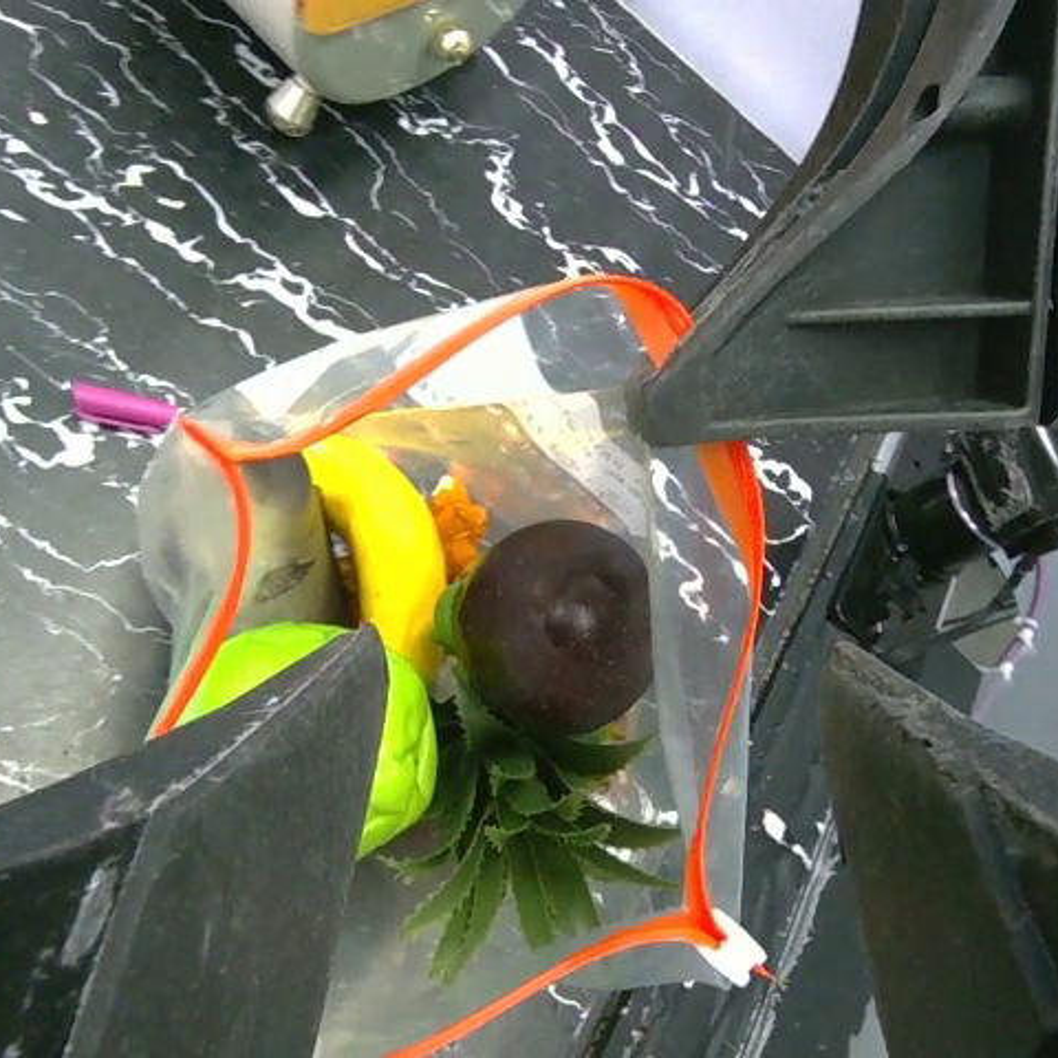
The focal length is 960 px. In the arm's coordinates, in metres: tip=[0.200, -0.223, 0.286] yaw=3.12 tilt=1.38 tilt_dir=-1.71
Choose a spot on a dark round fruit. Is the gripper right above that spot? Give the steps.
Dark round fruit: pixel (556, 627)
Where the gripper would land: (245, 870)
Offset right in the picture ≈ 0.014 m
Offset up in the picture ≈ 0.022 m
Picture right, in the arm's axes = (cos(yaw), sin(yaw)) = (cos(3.12), sin(3.12)) = (-1.000, 0.022)
Picture up, in the arm's axes = (-sin(yaw), cos(yaw)) = (-0.022, -1.000)
Move = offset right · picture right + offset up · picture up = 0.014 · (-1.000, 0.022) + 0.022 · (-0.022, -1.000) = (-0.014, -0.022) m
New position = tip + move = (0.200, -0.223) + (-0.014, -0.022) = (0.186, -0.245) m
Length of the move = √((-0.014)² + (-0.022)²) = 0.026 m
Lined up (within 0.02 m)? 0.026 ≥ 0.02, so no
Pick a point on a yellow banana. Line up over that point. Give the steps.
Yellow banana: pixel (380, 538)
Where the gripper would land: (245, 870)
Offset right in the picture ≈ -0.018 m (measured in the arm's xy plane; from this camera angle, the point appears right of the landing spot)
Offset up in the picture ≈ 0.047 m
Picture right, in the arm's axes = (cos(yaw), sin(yaw)) = (cos(3.12), sin(3.12)) = (-1.000, 0.022)
Picture up, in the arm's axes = (-sin(yaw), cos(yaw)) = (-0.022, -1.000)
Move = offset right · picture right + offset up · picture up = -0.018 · (-1.000, 0.022) + 0.047 · (-0.022, -1.000) = (0.017, -0.047) m
New position = tip + move = (0.200, -0.223) + (0.017, -0.047) = (0.217, -0.270) m
Length of the move = √(0.017² + (-0.047)²) = 0.050 m
Lined up before moving (within 0.02 m)? 0.050 ≥ 0.02, so no
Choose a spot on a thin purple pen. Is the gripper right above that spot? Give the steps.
Thin purple pen: pixel (122, 404)
Where the gripper would land: (245, 870)
Offset right in the picture ≈ -0.082 m
Offset up in the picture ≈ 0.180 m
Picture right, in the arm's axes = (cos(yaw), sin(yaw)) = (cos(3.12), sin(3.12)) = (-1.000, 0.022)
Picture up, in the arm's axes = (-sin(yaw), cos(yaw)) = (-0.022, -1.000)
Move = offset right · picture right + offset up · picture up = -0.082 · (-1.000, 0.022) + 0.180 · (-0.022, -1.000) = (0.078, -0.182) m
New position = tip + move = (0.200, -0.223) + (0.078, -0.182) = (0.278, -0.405) m
Length of the move = √(0.078² + (-0.182)²) = 0.198 m
Lined up (within 0.02 m)? 0.198 ≥ 0.02, so no
